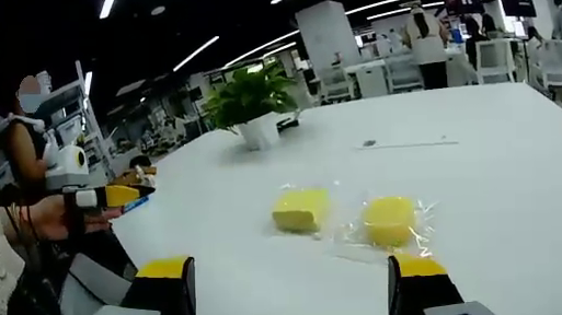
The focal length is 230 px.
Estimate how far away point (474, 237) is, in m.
0.225
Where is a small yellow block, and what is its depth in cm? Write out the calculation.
Position in the image: (300, 210)
Edge pixels: (273, 210), (328, 210)
Size in pixels = 328 − 273 = 55 px
True size ≈ 9.7 cm
Distance from the camera = focal length × true size / size in pixels = 230 × 9.7 / 55 = 40.6 cm
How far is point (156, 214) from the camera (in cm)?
67.9
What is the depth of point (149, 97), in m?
5.359
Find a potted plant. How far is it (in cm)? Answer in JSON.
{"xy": [247, 102], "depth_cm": 78.8}
